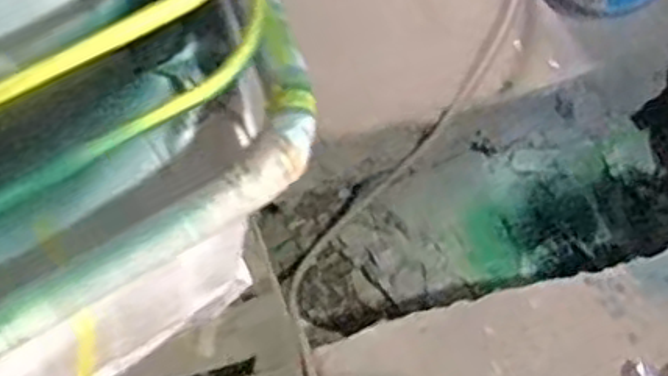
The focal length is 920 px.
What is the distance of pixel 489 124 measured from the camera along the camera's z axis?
6.149 ft

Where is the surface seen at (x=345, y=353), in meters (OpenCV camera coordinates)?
(0.019, 0.268, 1.475)

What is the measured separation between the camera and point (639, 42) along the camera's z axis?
1833mm

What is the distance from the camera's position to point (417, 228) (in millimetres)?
1851

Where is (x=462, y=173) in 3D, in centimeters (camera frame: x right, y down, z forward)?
(26.2, -2.7, 187.2)

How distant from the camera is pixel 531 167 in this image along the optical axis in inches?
75.34

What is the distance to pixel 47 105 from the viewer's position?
780mm

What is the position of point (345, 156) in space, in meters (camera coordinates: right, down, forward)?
(0.024, -0.060, 1.821)

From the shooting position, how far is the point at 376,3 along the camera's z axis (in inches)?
71.99

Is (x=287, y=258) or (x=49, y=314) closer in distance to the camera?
(x=49, y=314)

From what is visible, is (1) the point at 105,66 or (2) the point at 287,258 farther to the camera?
(2) the point at 287,258

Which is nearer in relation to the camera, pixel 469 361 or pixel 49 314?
pixel 49 314

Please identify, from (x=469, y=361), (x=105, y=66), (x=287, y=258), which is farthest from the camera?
(x=287, y=258)

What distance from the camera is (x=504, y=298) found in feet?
5.007

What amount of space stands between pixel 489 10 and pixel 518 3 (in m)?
0.059

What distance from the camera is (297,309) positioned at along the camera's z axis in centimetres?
178.3

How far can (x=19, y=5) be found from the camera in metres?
0.649

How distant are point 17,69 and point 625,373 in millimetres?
1142

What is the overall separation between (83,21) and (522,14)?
1.305 meters

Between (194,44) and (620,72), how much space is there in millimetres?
1288

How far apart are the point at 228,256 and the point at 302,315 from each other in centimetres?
88.9

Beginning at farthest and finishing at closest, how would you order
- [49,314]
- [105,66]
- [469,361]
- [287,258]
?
[287,258] > [469,361] > [105,66] > [49,314]

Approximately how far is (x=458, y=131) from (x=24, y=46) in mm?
1279
